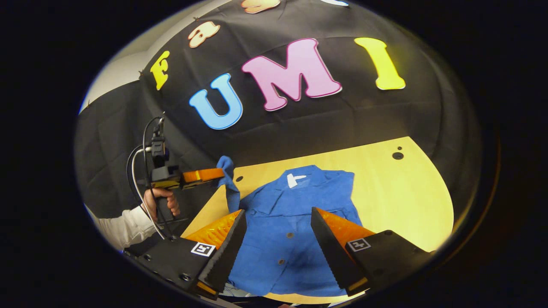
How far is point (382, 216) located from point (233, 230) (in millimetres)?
375

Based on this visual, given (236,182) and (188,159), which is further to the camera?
(188,159)

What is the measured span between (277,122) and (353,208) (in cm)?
52.8

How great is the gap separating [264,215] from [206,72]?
0.848 meters

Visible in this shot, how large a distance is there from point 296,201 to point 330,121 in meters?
0.408

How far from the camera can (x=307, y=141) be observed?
670 mm

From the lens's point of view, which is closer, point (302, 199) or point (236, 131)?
point (302, 199)

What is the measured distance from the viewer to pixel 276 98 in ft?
1.840

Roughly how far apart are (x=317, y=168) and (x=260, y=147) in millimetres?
363

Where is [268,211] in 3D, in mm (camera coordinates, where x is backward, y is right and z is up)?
(-481, -25, -232)

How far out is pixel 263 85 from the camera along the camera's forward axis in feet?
1.747

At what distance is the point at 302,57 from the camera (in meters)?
0.392

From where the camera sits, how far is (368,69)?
331 millimetres

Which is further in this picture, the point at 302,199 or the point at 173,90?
the point at 173,90

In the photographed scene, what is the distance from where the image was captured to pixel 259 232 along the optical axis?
40.8cm

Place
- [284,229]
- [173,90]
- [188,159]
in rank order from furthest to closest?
[188,159]
[173,90]
[284,229]

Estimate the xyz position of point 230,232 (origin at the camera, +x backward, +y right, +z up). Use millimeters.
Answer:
(-93, -37, -70)

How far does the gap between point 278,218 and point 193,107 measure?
85.4 cm

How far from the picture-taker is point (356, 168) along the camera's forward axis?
47.4 centimetres

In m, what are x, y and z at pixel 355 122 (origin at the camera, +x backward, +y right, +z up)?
(-0.516, 0.355, 0.176)

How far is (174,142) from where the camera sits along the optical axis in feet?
2.886

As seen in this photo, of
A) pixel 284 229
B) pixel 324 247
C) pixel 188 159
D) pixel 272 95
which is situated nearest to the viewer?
pixel 324 247

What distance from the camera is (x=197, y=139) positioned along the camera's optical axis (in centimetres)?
89.7
